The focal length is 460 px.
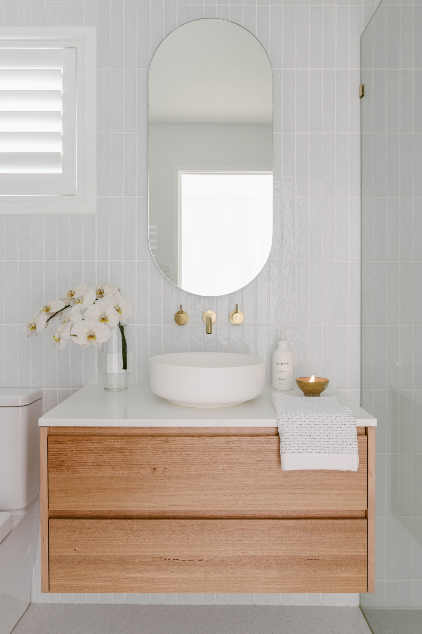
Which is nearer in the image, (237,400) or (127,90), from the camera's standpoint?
(237,400)

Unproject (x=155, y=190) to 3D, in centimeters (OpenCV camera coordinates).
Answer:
(-21, -47, 170)

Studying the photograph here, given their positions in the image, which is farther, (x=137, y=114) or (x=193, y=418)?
(x=137, y=114)

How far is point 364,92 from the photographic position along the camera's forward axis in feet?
5.42

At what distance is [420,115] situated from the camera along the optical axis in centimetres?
120

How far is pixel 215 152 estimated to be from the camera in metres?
1.70

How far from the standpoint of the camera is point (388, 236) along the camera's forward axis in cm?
144

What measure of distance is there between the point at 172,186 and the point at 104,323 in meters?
0.59

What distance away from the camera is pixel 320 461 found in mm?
1215

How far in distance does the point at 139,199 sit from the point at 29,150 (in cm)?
45

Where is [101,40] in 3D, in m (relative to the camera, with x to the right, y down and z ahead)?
(-0.40, -1.01, 1.69)

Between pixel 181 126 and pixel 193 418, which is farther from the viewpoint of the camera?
pixel 181 126

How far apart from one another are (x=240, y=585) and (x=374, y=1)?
1.99m

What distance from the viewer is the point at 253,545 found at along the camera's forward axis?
1.25 meters

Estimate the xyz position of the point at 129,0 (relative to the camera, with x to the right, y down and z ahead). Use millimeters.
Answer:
(-298, -1151, 1682)

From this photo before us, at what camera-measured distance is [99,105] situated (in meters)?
1.70

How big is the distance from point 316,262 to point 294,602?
50.4 inches

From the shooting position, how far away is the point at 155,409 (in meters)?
1.35

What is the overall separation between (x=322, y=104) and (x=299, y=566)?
1.53 m

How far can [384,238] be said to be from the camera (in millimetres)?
1472

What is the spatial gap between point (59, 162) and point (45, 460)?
1076 millimetres
